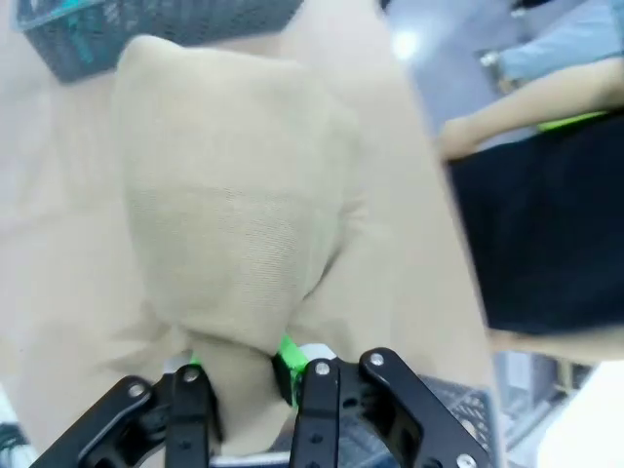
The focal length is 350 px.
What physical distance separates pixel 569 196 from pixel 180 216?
1.437ft

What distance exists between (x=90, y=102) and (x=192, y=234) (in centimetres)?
25.7

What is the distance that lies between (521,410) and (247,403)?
1.846 meters

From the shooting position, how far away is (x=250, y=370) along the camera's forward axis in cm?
10.9

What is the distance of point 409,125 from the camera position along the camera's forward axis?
344mm

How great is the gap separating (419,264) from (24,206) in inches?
14.55

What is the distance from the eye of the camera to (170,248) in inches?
4.00

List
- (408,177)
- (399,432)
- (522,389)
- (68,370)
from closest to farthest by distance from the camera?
1. (399,432)
2. (68,370)
3. (408,177)
4. (522,389)

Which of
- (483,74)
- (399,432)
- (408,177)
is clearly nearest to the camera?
(399,432)

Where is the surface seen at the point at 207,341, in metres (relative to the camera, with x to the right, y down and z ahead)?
(-0.033, 0.031, 0.105)

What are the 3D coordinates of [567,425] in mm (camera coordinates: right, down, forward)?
(541, 387, 527)

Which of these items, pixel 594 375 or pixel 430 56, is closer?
pixel 594 375

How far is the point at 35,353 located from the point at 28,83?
0.253 metres

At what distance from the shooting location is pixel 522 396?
1392 millimetres

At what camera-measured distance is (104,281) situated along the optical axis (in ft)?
0.815

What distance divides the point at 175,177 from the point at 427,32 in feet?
6.304

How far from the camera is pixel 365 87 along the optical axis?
1.092ft

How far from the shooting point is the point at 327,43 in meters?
0.325

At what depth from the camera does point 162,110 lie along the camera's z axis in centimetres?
9.6

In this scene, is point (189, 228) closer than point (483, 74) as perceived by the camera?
Yes

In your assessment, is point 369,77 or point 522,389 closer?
point 369,77

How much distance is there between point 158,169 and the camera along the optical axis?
0.319ft

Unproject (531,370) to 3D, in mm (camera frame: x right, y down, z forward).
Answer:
(1048, 612, 1372)
